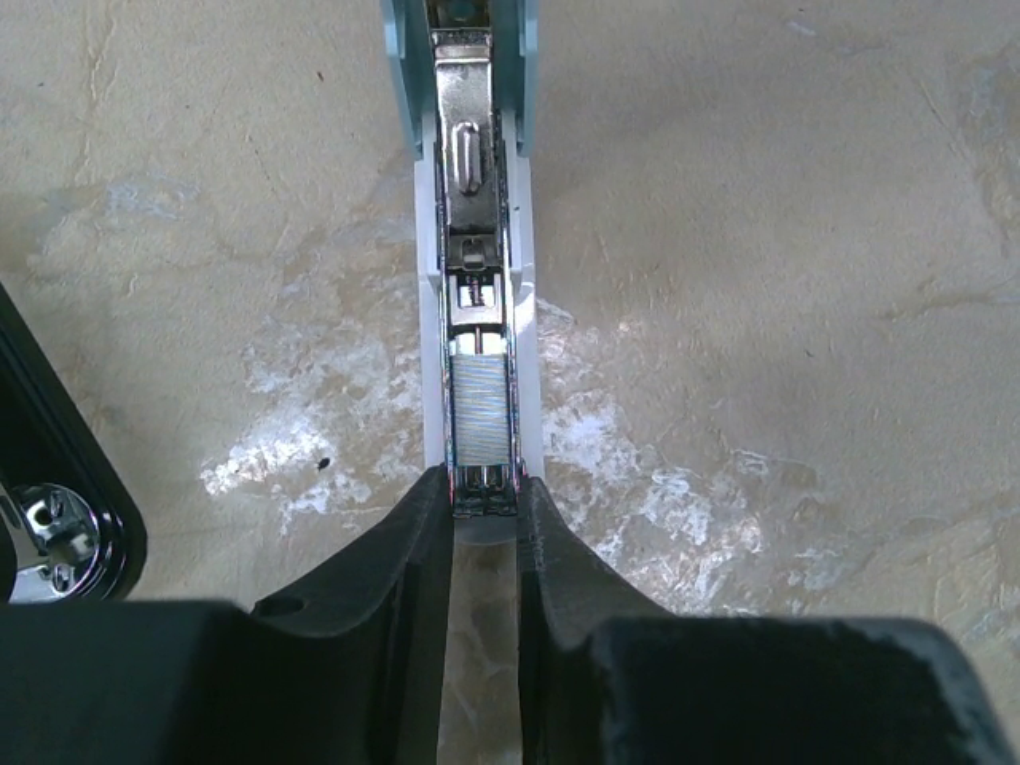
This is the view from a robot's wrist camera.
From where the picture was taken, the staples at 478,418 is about 6 in away.
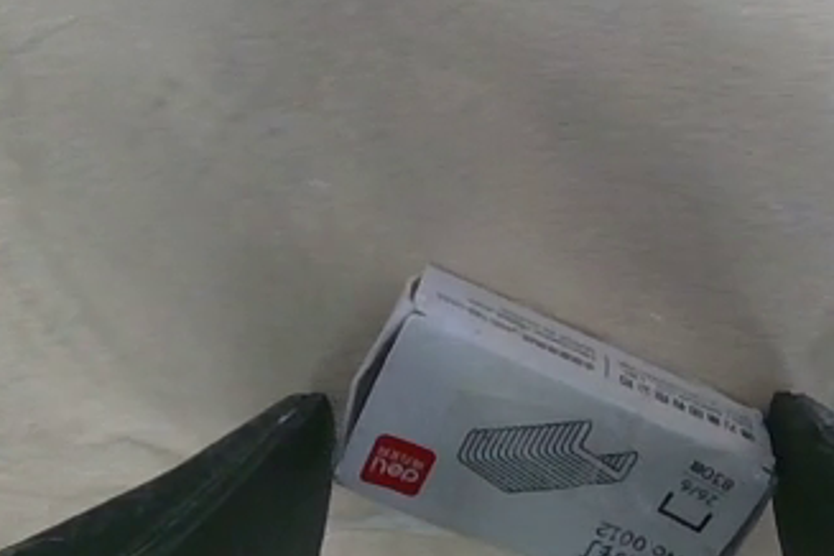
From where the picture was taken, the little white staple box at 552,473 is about 5 in away.
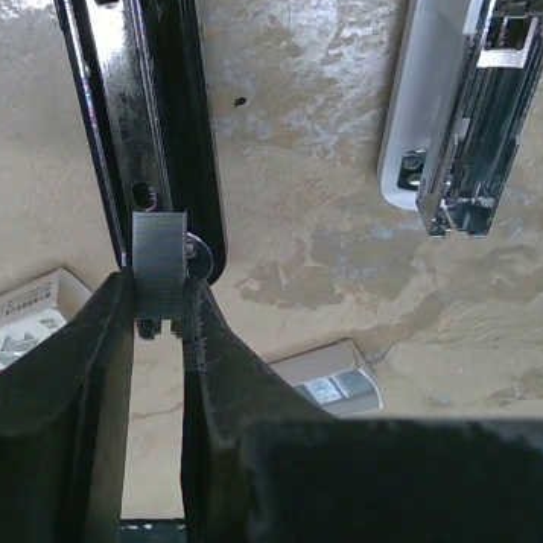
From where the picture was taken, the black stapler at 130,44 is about 5 in away.
